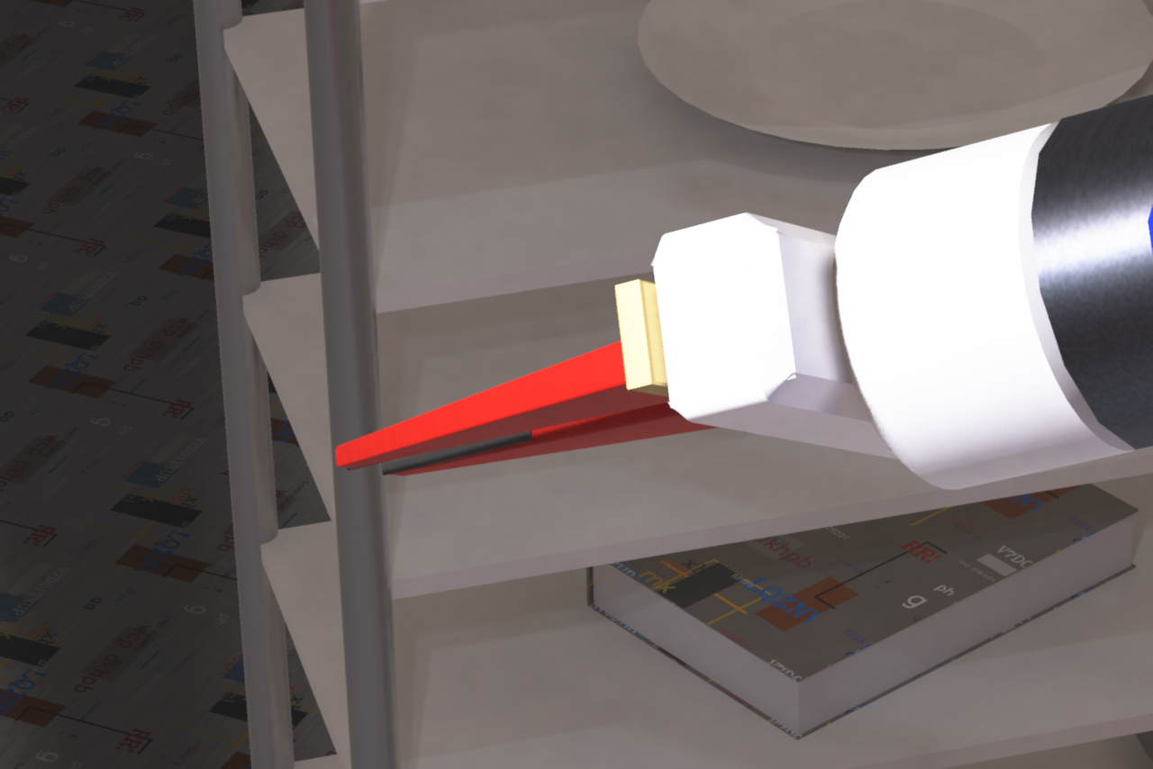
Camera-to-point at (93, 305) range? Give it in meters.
2.83

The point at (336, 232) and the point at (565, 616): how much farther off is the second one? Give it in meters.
0.31

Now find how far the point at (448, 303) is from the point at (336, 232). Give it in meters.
0.30

